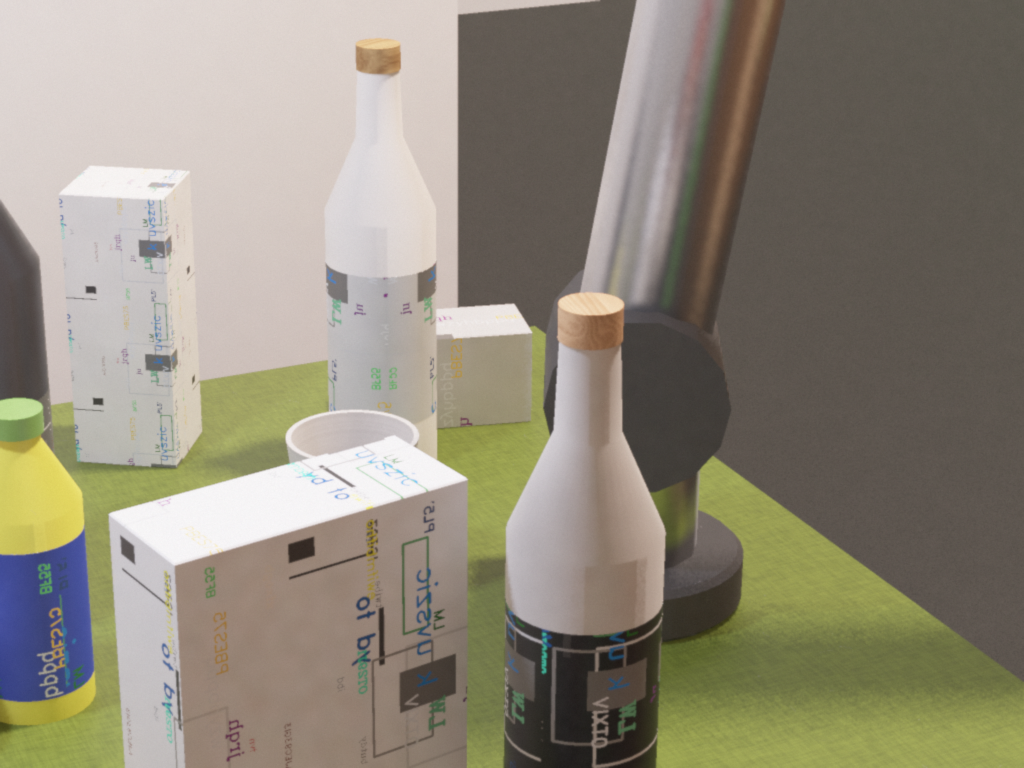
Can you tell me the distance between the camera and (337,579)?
3.389 feet

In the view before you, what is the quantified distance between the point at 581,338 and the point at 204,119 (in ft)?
2.97

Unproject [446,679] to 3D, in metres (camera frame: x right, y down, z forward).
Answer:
(-0.032, 0.144, 1.094)

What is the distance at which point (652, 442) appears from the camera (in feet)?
4.30

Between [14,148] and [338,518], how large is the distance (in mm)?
870

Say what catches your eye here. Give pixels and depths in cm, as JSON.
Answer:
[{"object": "box", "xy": [131, 315], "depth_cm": 154.0}]

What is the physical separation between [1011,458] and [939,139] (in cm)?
182.9

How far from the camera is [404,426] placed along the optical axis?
1.40m

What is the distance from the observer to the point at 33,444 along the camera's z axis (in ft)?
4.00

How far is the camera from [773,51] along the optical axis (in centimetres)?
126.4

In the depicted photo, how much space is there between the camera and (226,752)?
1026 millimetres

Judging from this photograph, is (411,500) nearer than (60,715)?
Yes

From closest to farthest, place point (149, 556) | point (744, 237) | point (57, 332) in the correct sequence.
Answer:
1. point (149, 556)
2. point (57, 332)
3. point (744, 237)

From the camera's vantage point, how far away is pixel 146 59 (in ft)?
5.95

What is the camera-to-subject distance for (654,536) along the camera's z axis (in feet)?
3.46

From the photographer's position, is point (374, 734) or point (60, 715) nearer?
point (374, 734)

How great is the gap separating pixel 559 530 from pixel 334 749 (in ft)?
0.50

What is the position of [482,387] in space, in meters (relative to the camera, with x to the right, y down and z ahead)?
(-0.022, 0.003, 1.645)
